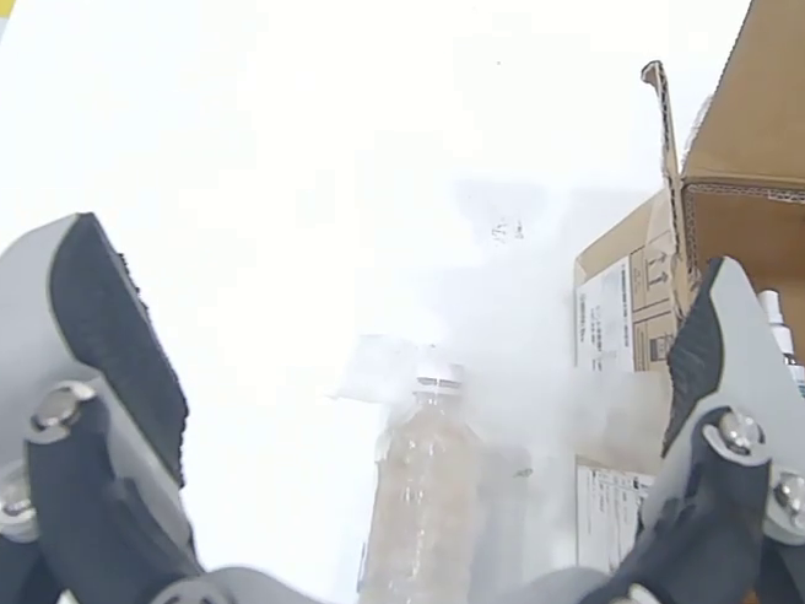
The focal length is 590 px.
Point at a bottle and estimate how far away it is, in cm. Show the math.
Pixel: (425, 532)
Endpoints: (378, 480), (480, 497)
Span in pixels = sqrt((480 - 378)^2 + (497 - 480)^2) = 103 px
Actual span ≈ 6.4 cm
Depth = focal length * actual span / span in pixels = 590 * 6.4 / 103 = 36.7 cm
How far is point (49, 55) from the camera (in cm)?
45.0
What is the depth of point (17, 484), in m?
0.080
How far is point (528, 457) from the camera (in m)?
0.389
